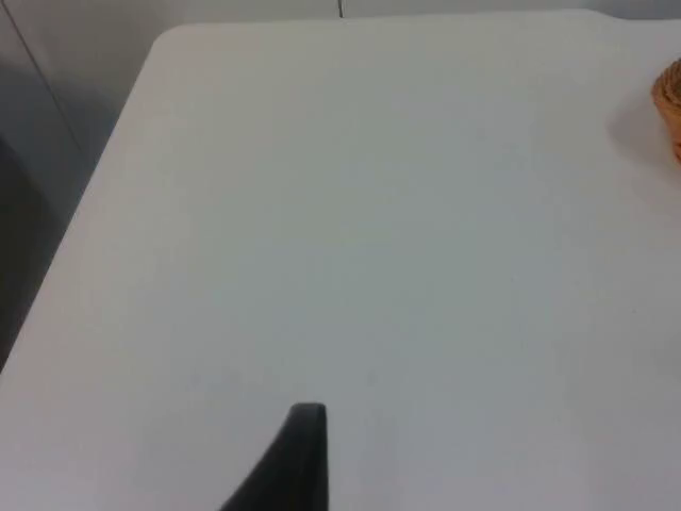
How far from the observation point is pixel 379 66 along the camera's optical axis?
68.1cm

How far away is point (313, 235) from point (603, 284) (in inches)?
8.90

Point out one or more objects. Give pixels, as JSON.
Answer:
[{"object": "basket", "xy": [670, 108]}]

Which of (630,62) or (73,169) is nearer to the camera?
(630,62)

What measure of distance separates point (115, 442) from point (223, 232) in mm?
191

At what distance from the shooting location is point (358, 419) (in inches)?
16.90

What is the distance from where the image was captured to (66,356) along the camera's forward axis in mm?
479

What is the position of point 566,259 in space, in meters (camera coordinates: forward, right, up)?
(0.500, 0.169, 0.006)

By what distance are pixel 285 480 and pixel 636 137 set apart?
57.7 cm

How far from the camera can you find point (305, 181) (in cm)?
58.0

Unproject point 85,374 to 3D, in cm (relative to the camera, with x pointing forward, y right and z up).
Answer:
(46.7, -18.4, -7.6)

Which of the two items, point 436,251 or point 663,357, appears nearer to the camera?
point 663,357

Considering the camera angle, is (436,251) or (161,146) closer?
(436,251)

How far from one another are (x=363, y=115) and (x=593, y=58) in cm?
24.0

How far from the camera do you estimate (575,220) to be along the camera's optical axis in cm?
52.4

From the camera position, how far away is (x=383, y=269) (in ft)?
1.667

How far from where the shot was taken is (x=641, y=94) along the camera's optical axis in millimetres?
615

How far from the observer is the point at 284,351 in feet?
1.534
